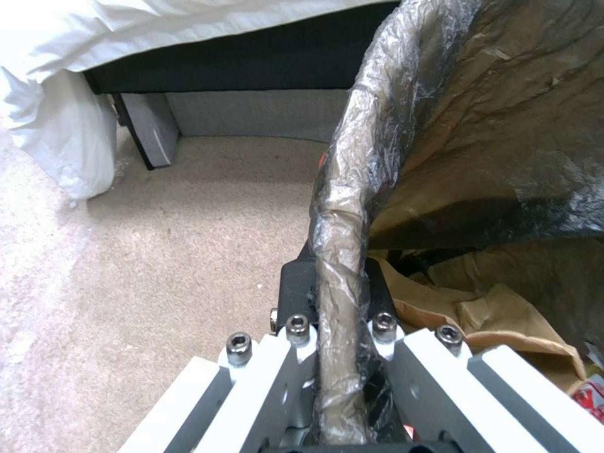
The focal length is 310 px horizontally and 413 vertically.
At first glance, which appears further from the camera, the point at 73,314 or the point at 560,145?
the point at 73,314

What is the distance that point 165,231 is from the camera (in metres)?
0.788

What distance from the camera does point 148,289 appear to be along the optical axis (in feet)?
2.320

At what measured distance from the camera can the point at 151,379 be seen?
0.602 metres

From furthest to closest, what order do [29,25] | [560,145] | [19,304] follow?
[19,304] → [29,25] → [560,145]

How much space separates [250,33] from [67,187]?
0.585m

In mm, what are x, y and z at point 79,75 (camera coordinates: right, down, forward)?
(-498, -259, 685)

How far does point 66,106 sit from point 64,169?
137 millimetres

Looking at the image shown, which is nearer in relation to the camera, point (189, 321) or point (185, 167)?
point (189, 321)

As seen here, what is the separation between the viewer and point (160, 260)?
0.745m

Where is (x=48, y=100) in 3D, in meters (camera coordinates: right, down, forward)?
(-0.540, -0.205, 0.652)

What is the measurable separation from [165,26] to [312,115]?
1.332 ft

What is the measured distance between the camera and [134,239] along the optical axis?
0.786m

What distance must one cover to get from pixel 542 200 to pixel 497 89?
0.075 metres

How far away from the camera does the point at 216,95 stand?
86.9 cm

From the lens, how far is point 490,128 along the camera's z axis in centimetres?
18.0

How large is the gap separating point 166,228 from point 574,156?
0.795 metres

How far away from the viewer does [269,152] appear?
2.928ft

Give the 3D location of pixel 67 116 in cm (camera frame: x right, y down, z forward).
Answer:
(-53.3, -19.3, 69.6)

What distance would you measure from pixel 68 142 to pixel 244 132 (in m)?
0.442

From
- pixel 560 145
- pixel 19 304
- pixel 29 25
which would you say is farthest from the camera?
pixel 19 304

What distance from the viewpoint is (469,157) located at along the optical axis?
0.636ft

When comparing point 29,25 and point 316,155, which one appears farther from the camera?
point 316,155
